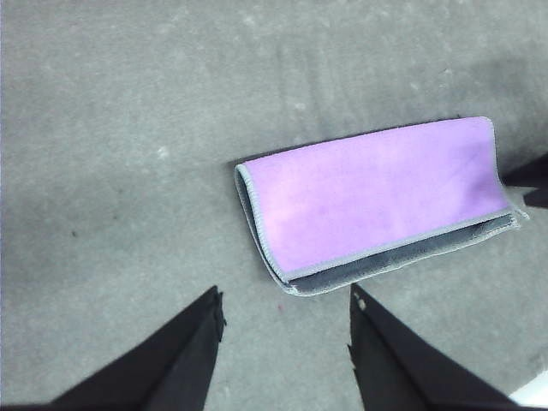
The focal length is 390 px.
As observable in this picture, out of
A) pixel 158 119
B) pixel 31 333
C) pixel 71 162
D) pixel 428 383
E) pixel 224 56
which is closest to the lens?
pixel 428 383

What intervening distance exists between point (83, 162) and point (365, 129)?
24.0 centimetres

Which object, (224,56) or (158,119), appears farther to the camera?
(224,56)

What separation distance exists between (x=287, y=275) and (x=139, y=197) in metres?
0.126

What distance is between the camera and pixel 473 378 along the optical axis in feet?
0.254

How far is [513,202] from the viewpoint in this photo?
40.3 centimetres

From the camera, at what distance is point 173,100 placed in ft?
1.042

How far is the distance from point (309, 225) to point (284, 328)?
0.274ft

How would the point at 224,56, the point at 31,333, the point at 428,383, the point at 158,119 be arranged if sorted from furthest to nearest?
the point at 224,56 → the point at 158,119 → the point at 31,333 → the point at 428,383

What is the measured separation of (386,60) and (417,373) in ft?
1.201

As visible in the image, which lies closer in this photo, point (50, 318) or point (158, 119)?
point (50, 318)

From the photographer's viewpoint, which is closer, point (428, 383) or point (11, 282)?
point (428, 383)

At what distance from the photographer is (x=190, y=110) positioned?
12.60 inches

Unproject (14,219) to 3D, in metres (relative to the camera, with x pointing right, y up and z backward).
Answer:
(-0.185, -0.010, -0.267)

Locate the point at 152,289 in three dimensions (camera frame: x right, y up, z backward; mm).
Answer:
(-96, -62, -284)

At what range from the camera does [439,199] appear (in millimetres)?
365

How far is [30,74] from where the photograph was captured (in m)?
0.289

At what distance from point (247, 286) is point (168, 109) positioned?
0.155m

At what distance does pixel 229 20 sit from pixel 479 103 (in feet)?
0.887

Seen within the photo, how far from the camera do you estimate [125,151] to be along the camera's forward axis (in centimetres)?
29.8

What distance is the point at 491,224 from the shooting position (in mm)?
369

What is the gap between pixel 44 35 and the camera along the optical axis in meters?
0.298

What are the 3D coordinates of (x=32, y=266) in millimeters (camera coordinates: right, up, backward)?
(-171, -42, -265)
